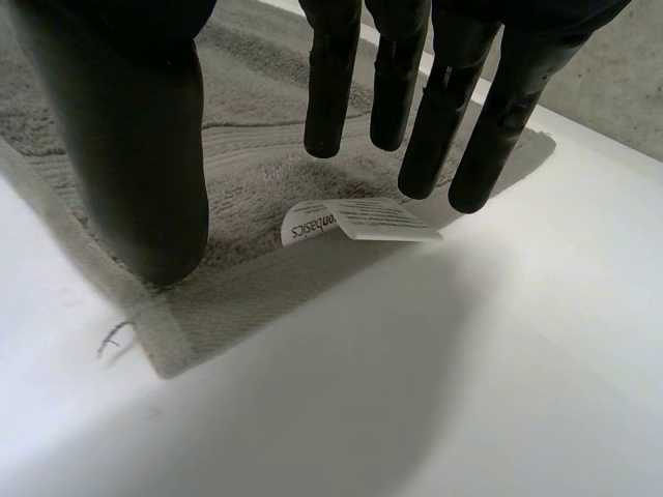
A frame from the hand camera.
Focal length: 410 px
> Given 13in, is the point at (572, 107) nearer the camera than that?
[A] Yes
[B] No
[B] No
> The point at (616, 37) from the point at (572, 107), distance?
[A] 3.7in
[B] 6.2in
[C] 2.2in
[A] 3.7in
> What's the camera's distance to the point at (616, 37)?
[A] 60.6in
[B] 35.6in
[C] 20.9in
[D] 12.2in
[C] 20.9in
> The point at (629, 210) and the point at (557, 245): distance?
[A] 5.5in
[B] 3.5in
[A] 5.5in
